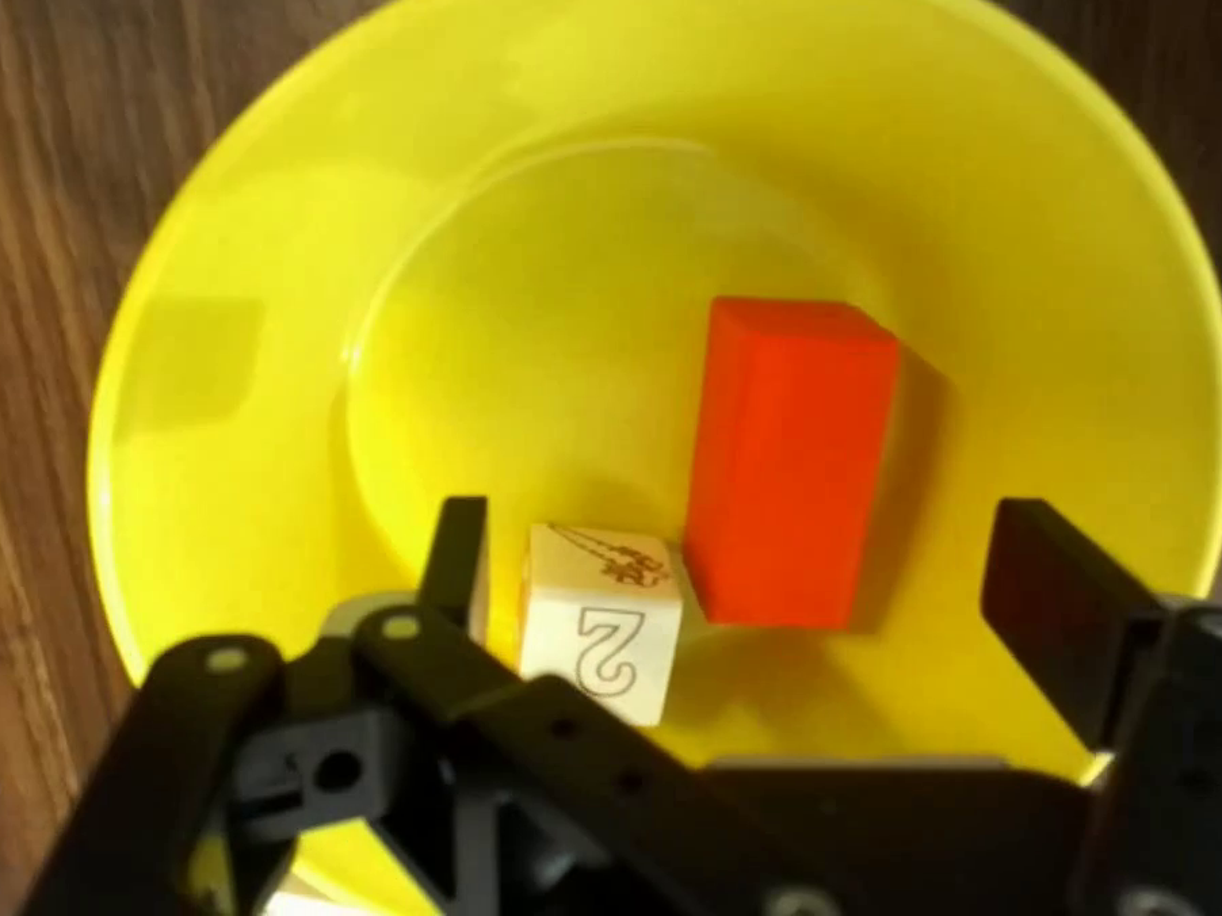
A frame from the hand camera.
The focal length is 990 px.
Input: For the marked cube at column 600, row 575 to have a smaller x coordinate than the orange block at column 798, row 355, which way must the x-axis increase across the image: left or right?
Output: Right.
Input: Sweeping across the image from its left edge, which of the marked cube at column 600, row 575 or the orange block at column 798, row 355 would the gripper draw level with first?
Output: The marked cube.
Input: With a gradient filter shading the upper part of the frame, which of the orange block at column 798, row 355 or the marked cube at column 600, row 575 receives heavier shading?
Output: The orange block.
